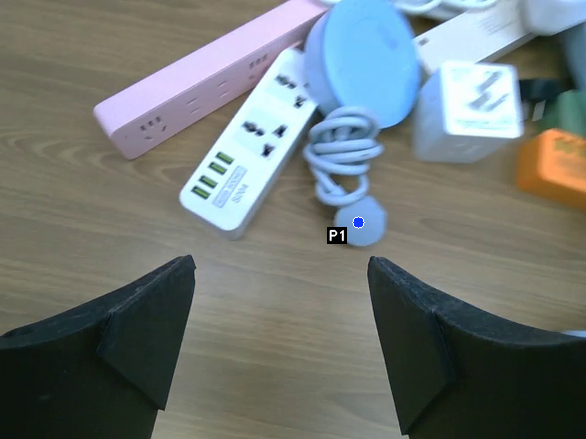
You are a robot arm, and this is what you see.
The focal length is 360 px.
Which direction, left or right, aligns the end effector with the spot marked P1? right
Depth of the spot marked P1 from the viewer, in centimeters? approximately 26.3 centimeters
